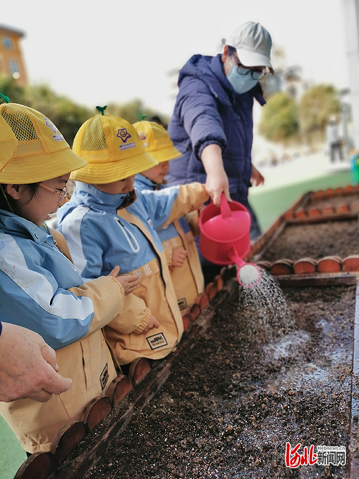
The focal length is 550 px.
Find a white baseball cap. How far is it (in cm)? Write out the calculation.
Pixel: (252, 44)
Endpoints: (237, 26), (272, 71)
Apparent size = √((272 − 237)² + (71 − 26)²) = 57 px
Actual size ≈ 22.4 cm
Depth = focal length × actual size ÷ apparent size = 550 × 22.4 ÷ 57 = 216.1 cm
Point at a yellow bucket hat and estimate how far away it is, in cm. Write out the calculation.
Pixel: (109, 151)
Endpoints: (74, 142), (157, 162)
Apparent size = √((157 − 74)² + (162 − 142)²) = 85 px
Actual size ≈ 28.8 cm
Depth = focal length × actual size ÷ apparent size = 550 × 28.8 ÷ 85 = 186.4 cm
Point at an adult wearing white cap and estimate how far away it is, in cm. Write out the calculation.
Pixel: (220, 116)
Endpoints: (205, 275), (242, 24)
Apparent size = √((242 − 205)² + (275 − 24)²) = 254 px
Actual size ≈ 107.5 cm
Depth = focal length × actual size ÷ apparent size = 550 × 107.5 ÷ 254 = 232.8 cm
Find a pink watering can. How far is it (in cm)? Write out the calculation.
Pixel: (228, 238)
Endpoints: (211, 201), (248, 287)
Apparent size = √((248 − 211)² + (287 − 201)²) = 94 px
Actual size ≈ 36.9 cm
Depth = focal length × actual size ÷ apparent size = 550 × 36.9 ÷ 94 = 215.9 cm
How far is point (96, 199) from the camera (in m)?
1.88
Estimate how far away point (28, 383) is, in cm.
129.8
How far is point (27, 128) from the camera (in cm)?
149.8
